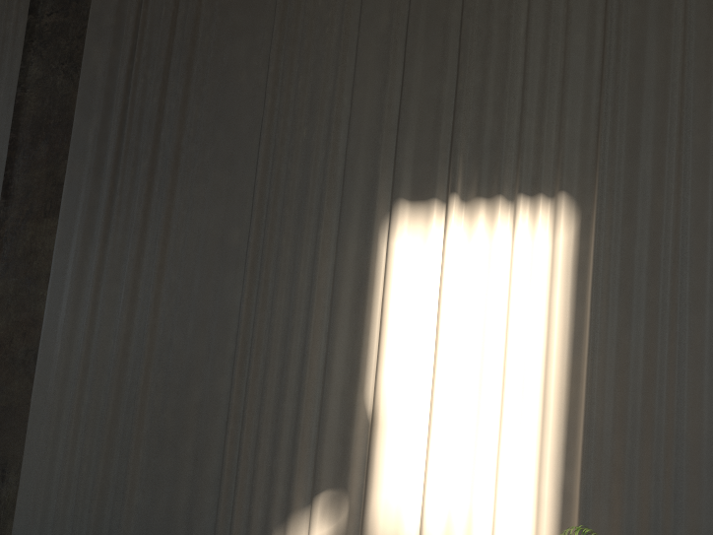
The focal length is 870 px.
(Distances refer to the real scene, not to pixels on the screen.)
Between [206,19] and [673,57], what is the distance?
201 inches

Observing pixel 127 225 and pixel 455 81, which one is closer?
pixel 455 81

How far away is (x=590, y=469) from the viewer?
7220 millimetres

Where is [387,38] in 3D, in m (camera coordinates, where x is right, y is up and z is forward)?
(0.32, 2.28, 9.27)

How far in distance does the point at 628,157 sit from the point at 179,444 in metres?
5.18

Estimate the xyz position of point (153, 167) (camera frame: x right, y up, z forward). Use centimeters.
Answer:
(-225, 109, 1000)

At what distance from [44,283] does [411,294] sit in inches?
182

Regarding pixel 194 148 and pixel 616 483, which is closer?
pixel 616 483

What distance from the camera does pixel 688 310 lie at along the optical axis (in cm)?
733

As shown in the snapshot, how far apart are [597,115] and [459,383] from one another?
2752 mm

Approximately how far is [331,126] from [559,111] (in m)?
2.31

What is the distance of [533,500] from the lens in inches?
289

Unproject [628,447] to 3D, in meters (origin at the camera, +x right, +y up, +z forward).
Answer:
(2.31, -1.51, 7.11)

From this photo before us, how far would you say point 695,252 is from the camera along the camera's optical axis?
7.45 m

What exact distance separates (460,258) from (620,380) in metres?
1.92

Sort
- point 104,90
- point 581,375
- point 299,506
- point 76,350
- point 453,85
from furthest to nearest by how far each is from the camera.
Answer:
point 104,90, point 76,350, point 453,85, point 299,506, point 581,375

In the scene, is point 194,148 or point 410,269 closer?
point 410,269

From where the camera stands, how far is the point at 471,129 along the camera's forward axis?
864 centimetres

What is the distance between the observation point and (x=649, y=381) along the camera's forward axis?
7.23 meters

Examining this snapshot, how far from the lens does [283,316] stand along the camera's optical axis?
884 cm

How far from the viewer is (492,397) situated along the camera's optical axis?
7767mm

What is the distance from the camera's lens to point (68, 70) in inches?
438

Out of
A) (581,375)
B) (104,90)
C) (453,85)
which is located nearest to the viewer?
(581,375)
